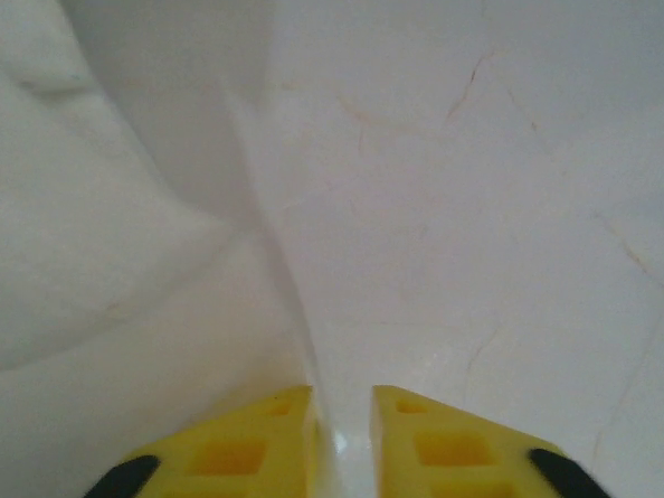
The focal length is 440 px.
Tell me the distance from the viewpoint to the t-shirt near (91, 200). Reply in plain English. The distance from the camera to the t-shirt near (91, 200) is 10.6 cm.
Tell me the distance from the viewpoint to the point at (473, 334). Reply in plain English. The distance from the camera to the point at (473, 334) is 14.5 cm.
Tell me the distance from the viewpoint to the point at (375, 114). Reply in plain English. The distance from the camera to the point at (375, 114) is 14.4 cm.
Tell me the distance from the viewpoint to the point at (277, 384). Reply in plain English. The distance from the camera to the point at (277, 384) is 11.6 cm.
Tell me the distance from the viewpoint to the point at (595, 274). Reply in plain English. The distance from the camera to the point at (595, 274) is 17.3 cm.
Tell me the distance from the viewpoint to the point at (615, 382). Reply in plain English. The distance from the camera to the point at (615, 382) is 16.7 cm.
